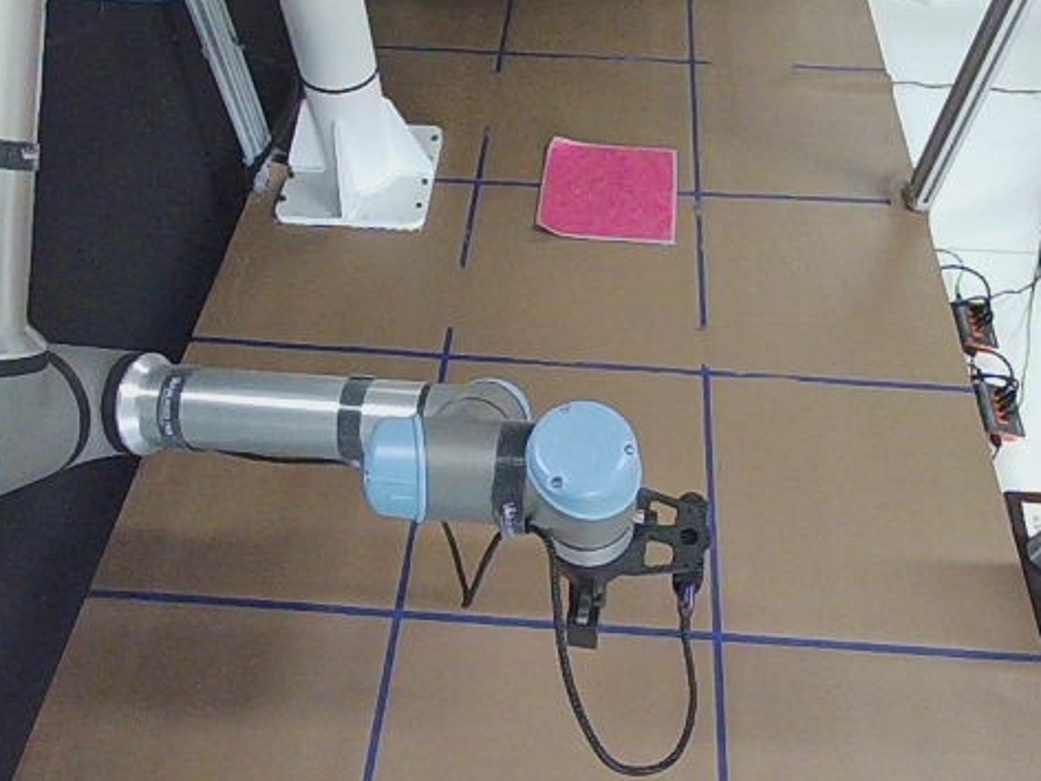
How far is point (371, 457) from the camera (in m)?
0.571
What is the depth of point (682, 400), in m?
1.204
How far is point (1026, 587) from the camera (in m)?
1.043
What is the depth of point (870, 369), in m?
1.236
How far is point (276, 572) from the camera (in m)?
1.053
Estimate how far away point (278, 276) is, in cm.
134.3
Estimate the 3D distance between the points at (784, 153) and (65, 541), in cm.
134.8
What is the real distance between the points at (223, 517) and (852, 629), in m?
0.827
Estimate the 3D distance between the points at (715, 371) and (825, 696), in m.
0.482
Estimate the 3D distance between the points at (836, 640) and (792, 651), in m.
0.058
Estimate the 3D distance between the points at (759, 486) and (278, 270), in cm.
83.9
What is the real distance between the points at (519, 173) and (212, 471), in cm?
75.0
